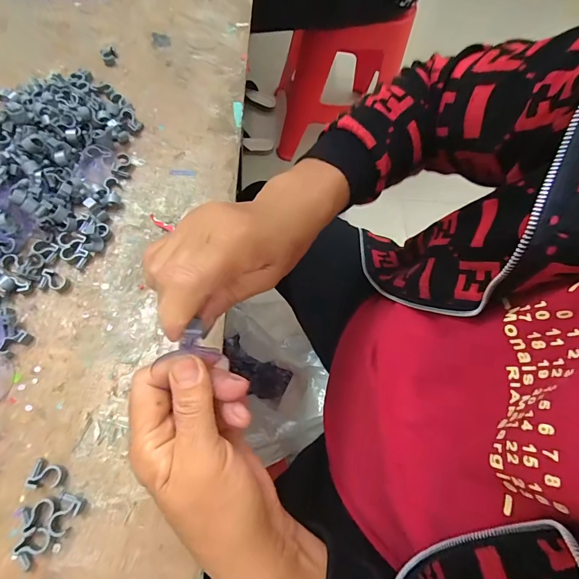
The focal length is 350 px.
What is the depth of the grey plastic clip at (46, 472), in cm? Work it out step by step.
Opposite edges: (27, 478), (67, 478)
Actual span ≈ 3.1 cm
Apparent span = 67 - 27 = 40 px
Distance = focal length * actual span / apparent span = 350 * 3.1 / 40 = 27.1 cm
